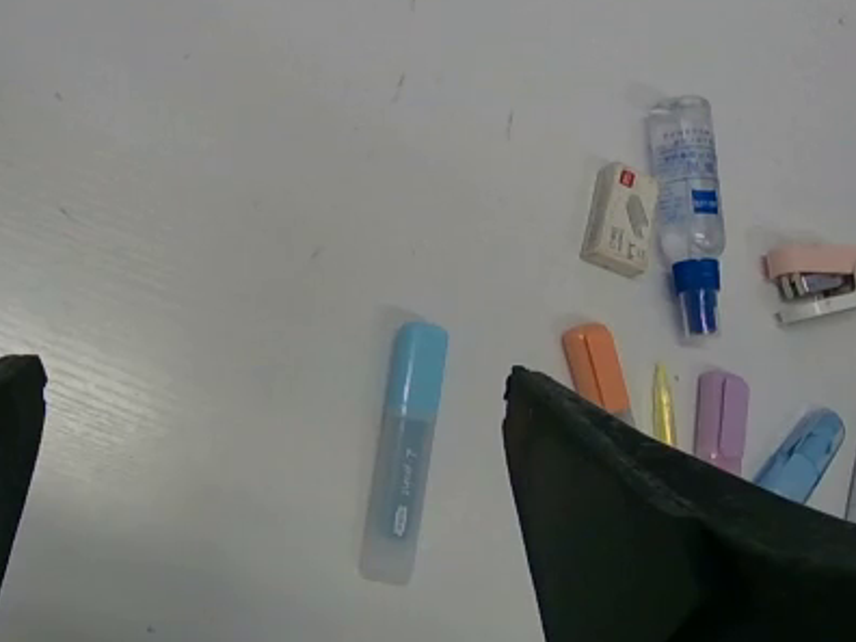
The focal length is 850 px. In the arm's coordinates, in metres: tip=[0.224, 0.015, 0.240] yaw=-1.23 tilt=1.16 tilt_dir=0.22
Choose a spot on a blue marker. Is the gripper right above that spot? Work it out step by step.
Blue marker: pixel (420, 344)
Going straight down, the gripper lands at: (140, 457)
Gap right in the image ≈ 0.123 m
Gap up in the image ≈ 0.054 m
Image right, in the arm's axes = (cos(yaw), sin(yaw)) = (cos(-1.23), sin(-1.23)) = (0.334, -0.942)
Image up, in the arm's axes = (-sin(yaw), cos(yaw)) = (0.942, 0.334)
Move = gap right * image right + gap up * image up = 0.123 * (0.334, -0.942) + 0.054 * (0.942, 0.334) = (0.092, -0.098) m
Target = tip + move = (0.224, 0.015) + (0.092, -0.098) = (0.316, -0.083) m
Distance to move = sqrt(0.092^2 + (-0.098)^2) = 0.134 m
Lined up (within 0.02 m)? 0.134 >= 0.02, so no
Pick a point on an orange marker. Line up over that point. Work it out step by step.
Orange marker: pixel (597, 377)
Going straight down, the gripper lands at: (140, 457)
Gap right in the image ≈ 0.217 m
Gap up in the image ≈ 0.044 m
Image right, in the arm's axes = (cos(yaw), sin(yaw)) = (cos(-1.23), sin(-1.23)) = (0.334, -0.942)
Image up, in the arm's axes = (-sin(yaw), cos(yaw)) = (0.942, 0.334)
Move = gap right * image right + gap up * image up = 0.217 * (0.334, -0.942) + 0.044 * (0.942, 0.334) = (0.114, -0.190) m
Target = tip + move = (0.224, 0.015) + (0.114, -0.190) = (0.338, -0.175) m
Distance to move = sqrt(0.114^2 + (-0.190)^2) = 0.222 m
Lined up already (within 0.02 m)? 0.222 >= 0.02, so no
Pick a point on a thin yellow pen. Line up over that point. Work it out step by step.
Thin yellow pen: pixel (664, 420)
Going straight down, the gripper lands at: (140, 457)
Gap right in the image ≈ 0.263 m
Gap up in the image ≈ 0.026 m
Image right, in the arm's axes = (cos(yaw), sin(yaw)) = (cos(-1.23), sin(-1.23)) = (0.334, -0.942)
Image up, in the arm's axes = (-sin(yaw), cos(yaw)) = (0.942, 0.334)
Move = gap right * image right + gap up * image up = 0.263 * (0.334, -0.942) + 0.026 * (0.942, 0.334) = (0.112, -0.239) m
Target = tip + move = (0.224, 0.015) + (0.112, -0.239) = (0.336, -0.224) m
Distance to move = sqrt(0.112^2 + (-0.239)^2) = 0.264 m
Lined up already (within 0.02 m)? 0.264 >= 0.02, so no
